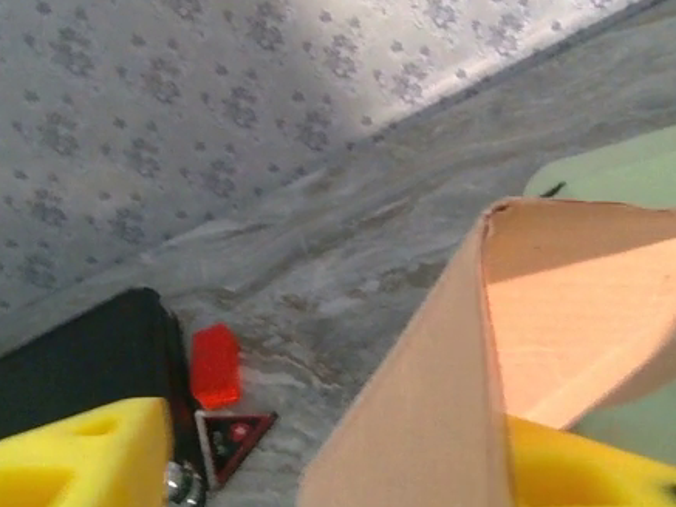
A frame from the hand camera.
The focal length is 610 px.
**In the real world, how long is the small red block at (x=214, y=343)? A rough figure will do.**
Approximately 7 centimetres.

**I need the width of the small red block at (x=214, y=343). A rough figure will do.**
Approximately 4 centimetres.

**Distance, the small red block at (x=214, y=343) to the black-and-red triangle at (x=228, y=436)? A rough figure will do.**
Approximately 8 centimetres.

